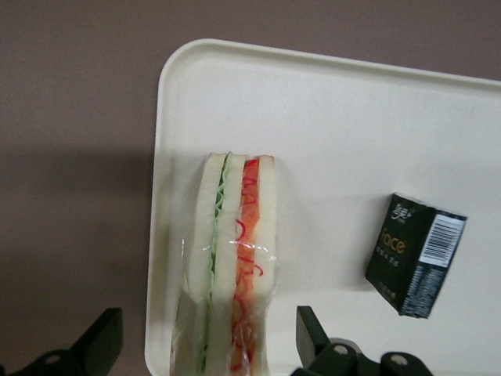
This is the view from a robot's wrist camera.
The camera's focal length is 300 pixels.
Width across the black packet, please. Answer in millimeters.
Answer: 53 mm
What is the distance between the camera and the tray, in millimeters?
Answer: 226 mm
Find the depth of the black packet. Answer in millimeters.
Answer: 191 mm
